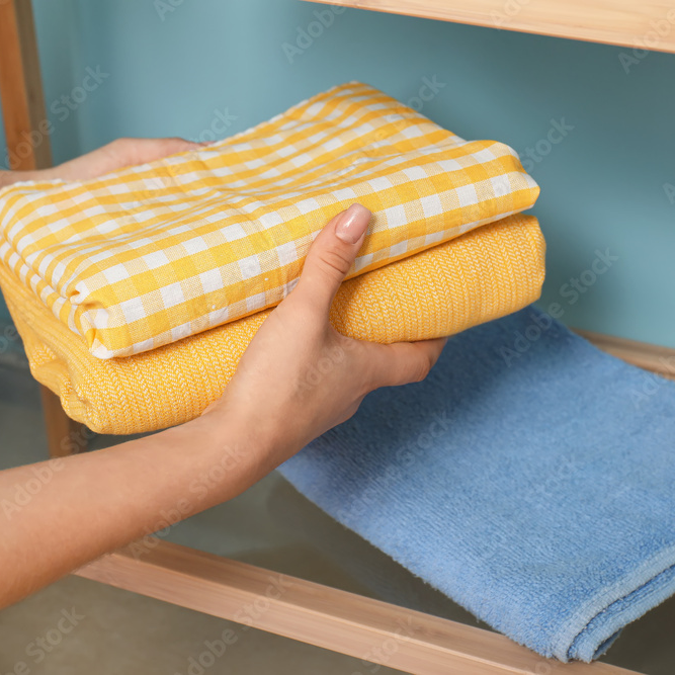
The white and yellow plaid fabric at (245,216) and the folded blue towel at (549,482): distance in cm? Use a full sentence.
Between the white and yellow plaid fabric at (245,216) and the folded blue towel at (549,482), the distance is 25.4 cm.
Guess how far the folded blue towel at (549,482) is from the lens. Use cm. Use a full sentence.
In camera coordinates, the folded blue towel at (549,482) has a depth of 82.2 cm.
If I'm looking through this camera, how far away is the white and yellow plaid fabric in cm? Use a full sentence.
The distance from the camera to the white and yellow plaid fabric comes out to 68.1 cm.
